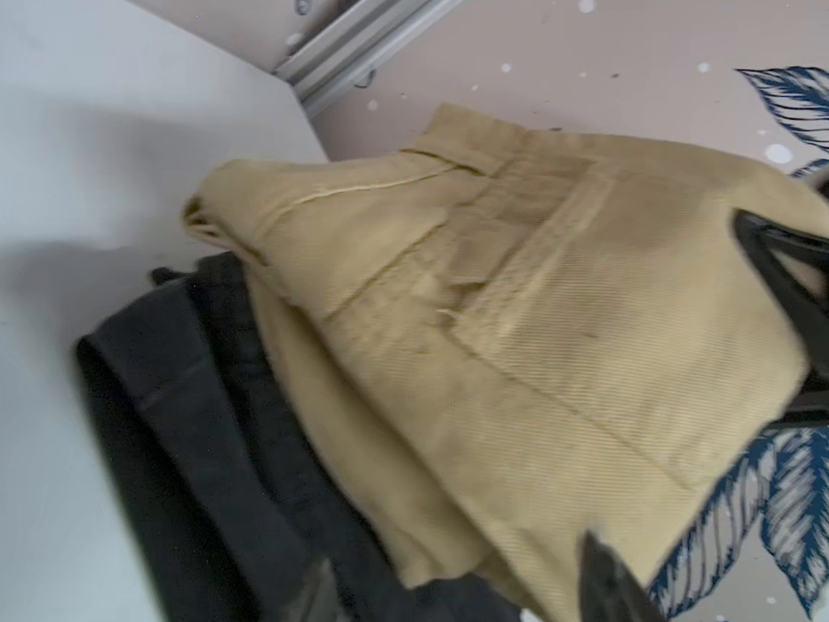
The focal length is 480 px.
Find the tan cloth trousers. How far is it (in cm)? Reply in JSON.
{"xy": [535, 346], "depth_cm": 17.2}
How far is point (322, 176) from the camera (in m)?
0.189
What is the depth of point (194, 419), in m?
0.158
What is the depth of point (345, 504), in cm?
18.1
